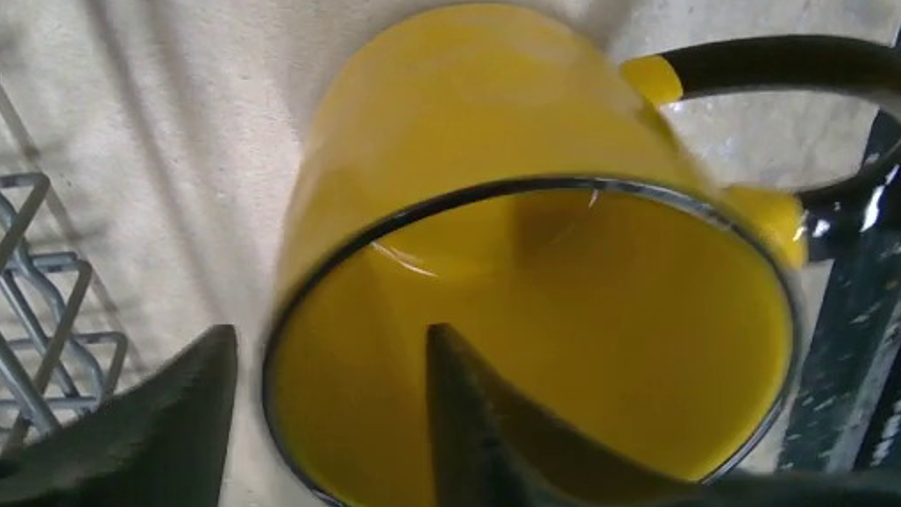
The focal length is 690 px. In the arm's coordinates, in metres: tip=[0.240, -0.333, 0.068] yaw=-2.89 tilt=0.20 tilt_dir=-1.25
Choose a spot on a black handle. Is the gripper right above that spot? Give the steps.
Black handle: at (852, 206)
Spot straight below the gripper: (342, 197)
Gap right in the picture ≈ 0.081 m
Gap up in the picture ≈ 0.049 m
Picture right, in the arm's axes = (cos(yaw), sin(yaw)) = (cos(-2.89), sin(-2.89)) = (-0.969, -0.249)
Picture up, in the arm's axes = (-sin(yaw), cos(yaw)) = (0.249, -0.969)
Move = gap right · picture right + gap up · picture up = 0.081 · (-0.969, -0.249) + 0.049 · (0.249, -0.969) = (-0.066, -0.068) m
Target = tip + move = (0.240, -0.333) + (-0.066, -0.068) = (0.174, -0.401) m
Length of the move = √((-0.066)² + (-0.068)²) = 0.095 m
Lined up (within 0.02 m)? 0.095 ≥ 0.02, so no
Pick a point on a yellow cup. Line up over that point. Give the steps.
Yellow cup: at (497, 185)
Spot straight below the gripper: (342, 197)
Gap right in the picture ≈ 0.025 m
Gap up in the picture ≈ 0.057 m
Picture right, in the arm's axes = (cos(yaw), sin(yaw)) = (cos(-2.89), sin(-2.89)) = (-0.969, -0.249)
Picture up, in the arm's axes = (-sin(yaw), cos(yaw)) = (0.249, -0.969)
Move = gap right · picture right + gap up · picture up = 0.025 · (-0.969, -0.249) + 0.057 · (0.249, -0.969) = (-0.010, -0.061) m
Target = tip + move = (0.240, -0.333) + (-0.010, -0.061) = (0.230, -0.394) m
Length of the move = √((-0.010)² + (-0.061)²) = 0.062 m
Lined up before moving (within 0.02 m)? 0.062 ≥ 0.02, so no
